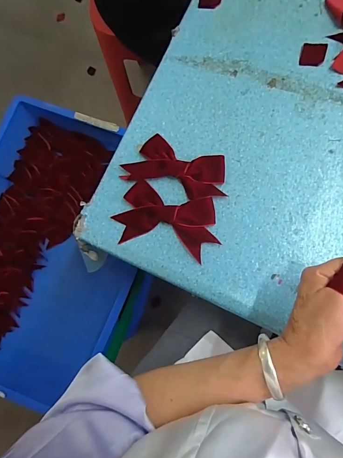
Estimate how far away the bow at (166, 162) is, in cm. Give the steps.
Edge pixels: (121, 164), (226, 196)
Physical size ≈ 15.2 cm
Size in pixels = sqrt((226 - 121)^2 + (196 - 164)^2) = 110 px
Focal length ≈ 300 px
Distance from the camera = focal length * physical size / size in pixels = 300 * 15.2 / 110 = 41.5 cm
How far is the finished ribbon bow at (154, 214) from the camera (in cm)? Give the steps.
Edge pixels: (111, 217), (220, 244)
Physical size ≈ 15.1 cm
Size in pixels = sqrt((220 - 111)^2 + (244 - 217)^2) = 112 px
Distance from the camera = focal length * physical size / size in pixels = 300 * 15.1 / 112 = 40.4 cm
